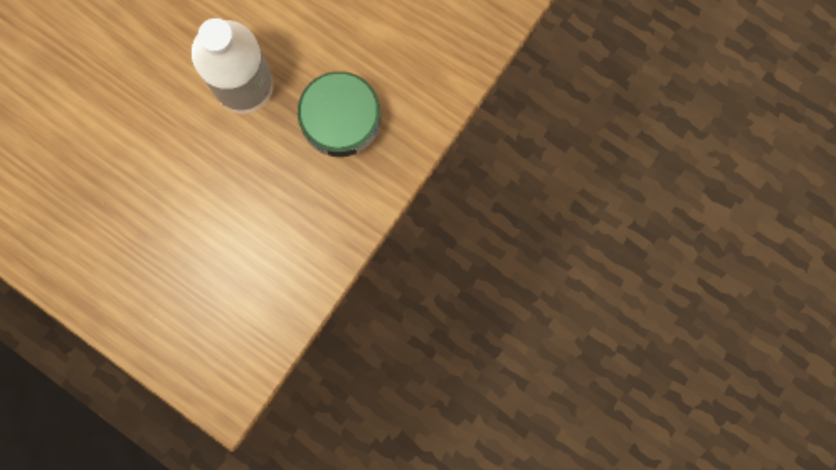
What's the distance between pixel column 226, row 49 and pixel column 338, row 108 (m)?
0.154m.
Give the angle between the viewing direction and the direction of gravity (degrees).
7°.
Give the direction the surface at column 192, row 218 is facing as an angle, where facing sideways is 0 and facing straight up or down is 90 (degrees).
90°.
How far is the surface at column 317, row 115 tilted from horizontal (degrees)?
0°.
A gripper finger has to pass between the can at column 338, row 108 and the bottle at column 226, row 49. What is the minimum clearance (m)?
0.035m.
